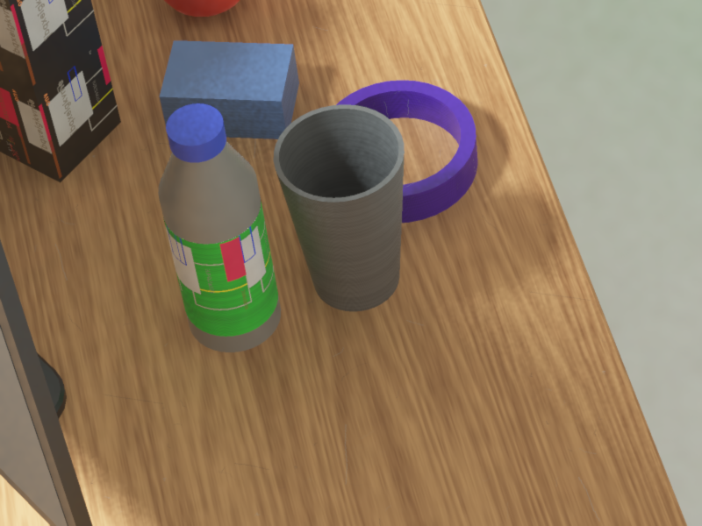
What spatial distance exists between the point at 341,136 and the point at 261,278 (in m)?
0.091

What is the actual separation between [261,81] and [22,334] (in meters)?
0.458

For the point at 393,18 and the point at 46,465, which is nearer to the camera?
the point at 46,465

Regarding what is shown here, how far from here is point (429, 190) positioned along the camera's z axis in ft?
4.397

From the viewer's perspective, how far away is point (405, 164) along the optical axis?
1.386 metres

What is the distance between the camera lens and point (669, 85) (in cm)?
236.4

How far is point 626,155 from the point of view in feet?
7.574

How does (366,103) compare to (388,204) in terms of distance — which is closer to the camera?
(388,204)

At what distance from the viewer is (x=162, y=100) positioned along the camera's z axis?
139.5 cm

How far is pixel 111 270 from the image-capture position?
4.442 feet

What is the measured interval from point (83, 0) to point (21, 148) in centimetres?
11.1

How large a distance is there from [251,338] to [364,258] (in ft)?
0.270

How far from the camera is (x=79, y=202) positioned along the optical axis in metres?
1.391

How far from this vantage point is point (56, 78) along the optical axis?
1.353 metres

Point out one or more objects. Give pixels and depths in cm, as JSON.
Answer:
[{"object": "block", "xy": [234, 84], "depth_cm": 139.4}, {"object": "cup", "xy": [352, 226], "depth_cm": 124.8}]

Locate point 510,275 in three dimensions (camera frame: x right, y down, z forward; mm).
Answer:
(91, 7, 1324)

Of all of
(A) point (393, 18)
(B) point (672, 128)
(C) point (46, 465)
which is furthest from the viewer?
(B) point (672, 128)

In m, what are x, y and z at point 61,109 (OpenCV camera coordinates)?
(-0.171, -0.091, 1.370)
